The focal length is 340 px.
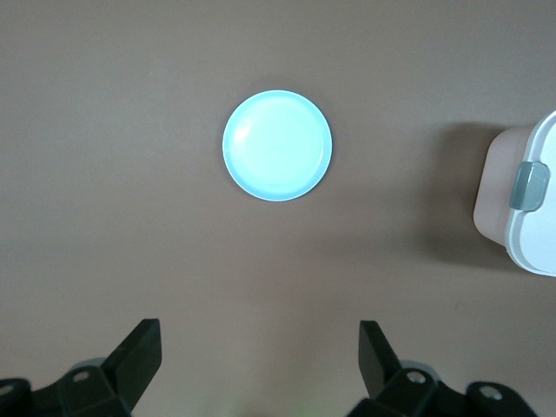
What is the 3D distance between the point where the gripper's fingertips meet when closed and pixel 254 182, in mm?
447

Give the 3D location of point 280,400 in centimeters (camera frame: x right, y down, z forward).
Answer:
(-0.1, 37.8, 67.4)

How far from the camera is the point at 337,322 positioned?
0.645 metres

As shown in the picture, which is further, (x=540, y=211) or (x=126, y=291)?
(x=126, y=291)

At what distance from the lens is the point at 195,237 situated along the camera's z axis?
0.618m

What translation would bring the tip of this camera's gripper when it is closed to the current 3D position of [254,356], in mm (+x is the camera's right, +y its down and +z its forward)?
(-40, 221, 493)

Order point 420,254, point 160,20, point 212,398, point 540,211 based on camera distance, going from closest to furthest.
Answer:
1. point 540,211
2. point 160,20
3. point 420,254
4. point 212,398

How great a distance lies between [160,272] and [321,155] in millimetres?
366

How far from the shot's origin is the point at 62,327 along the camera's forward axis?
0.648m

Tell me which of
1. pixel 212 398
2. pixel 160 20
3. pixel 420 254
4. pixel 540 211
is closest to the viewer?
pixel 540 211

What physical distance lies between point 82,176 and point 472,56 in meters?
0.710

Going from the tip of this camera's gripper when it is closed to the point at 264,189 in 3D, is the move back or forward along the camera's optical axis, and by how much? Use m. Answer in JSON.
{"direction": "forward", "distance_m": 0.431}

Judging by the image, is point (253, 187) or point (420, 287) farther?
point (420, 287)

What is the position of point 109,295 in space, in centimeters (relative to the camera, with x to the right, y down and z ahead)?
(-32.7, 15.9, 63.7)

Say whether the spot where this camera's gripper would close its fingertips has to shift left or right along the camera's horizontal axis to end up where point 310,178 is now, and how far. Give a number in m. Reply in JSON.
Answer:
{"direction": "right", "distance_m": 0.062}

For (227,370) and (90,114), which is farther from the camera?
(227,370)

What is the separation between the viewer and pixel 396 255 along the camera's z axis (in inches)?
24.55

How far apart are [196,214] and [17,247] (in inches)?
13.51

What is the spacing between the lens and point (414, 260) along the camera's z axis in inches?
24.60

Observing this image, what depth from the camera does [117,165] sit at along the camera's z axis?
1.956 ft

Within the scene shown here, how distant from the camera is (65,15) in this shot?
0.555 meters

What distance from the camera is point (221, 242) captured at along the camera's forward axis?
620 mm

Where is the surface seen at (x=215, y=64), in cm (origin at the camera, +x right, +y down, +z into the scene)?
(-11.1, -25.0, 56.8)

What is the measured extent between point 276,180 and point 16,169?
467mm

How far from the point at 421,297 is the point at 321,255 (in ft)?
0.686

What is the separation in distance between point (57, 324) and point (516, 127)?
0.889 meters

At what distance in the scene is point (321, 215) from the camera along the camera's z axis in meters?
0.611
